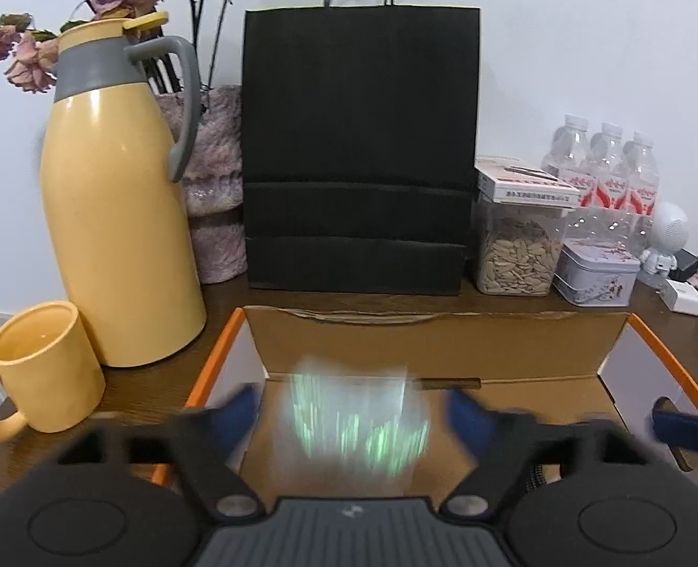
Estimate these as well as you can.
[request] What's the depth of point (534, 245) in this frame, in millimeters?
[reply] Its depth is about 416 mm.
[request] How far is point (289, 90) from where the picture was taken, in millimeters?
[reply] Roughly 374 mm from the viewpoint.
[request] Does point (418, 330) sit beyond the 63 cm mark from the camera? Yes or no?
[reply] No.
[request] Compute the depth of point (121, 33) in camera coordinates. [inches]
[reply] Approximately 9.2 in.
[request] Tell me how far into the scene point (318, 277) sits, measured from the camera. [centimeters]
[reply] About 45.7 cm.
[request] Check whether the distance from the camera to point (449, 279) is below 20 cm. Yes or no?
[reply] No.
